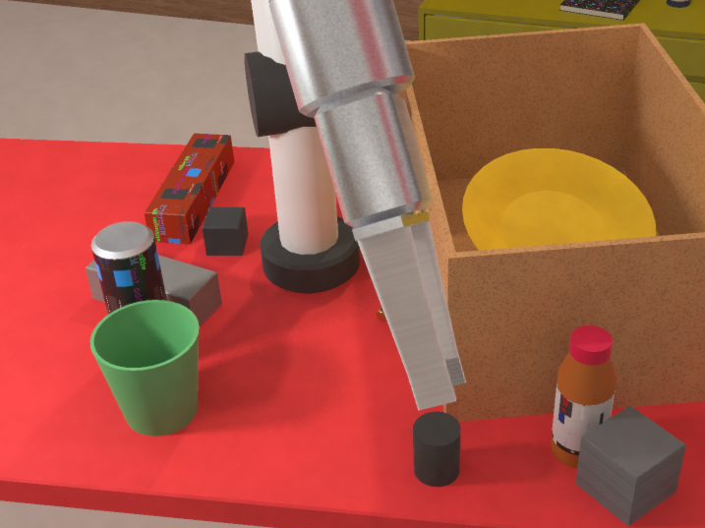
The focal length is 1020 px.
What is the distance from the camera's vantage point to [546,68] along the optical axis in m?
1.083

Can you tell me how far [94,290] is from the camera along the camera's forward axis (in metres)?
1.004

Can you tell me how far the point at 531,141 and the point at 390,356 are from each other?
0.343m

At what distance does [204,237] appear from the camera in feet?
3.442

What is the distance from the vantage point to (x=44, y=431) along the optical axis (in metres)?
0.869

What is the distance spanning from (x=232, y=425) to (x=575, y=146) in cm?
52.0

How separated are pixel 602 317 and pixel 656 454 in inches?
4.48

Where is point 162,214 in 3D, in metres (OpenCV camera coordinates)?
(-0.198, -0.051, 1.065)

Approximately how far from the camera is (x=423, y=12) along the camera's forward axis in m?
2.494

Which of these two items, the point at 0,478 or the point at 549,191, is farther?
the point at 549,191

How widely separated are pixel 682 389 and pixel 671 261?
139 mm

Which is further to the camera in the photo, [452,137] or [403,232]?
[452,137]

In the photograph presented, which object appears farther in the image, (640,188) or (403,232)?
(640,188)

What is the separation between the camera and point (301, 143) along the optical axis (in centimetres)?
92.5

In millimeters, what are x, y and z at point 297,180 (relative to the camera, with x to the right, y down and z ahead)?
(-51, -77, 948)

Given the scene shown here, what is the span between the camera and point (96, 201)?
1161mm

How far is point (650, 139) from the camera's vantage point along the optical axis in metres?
1.058
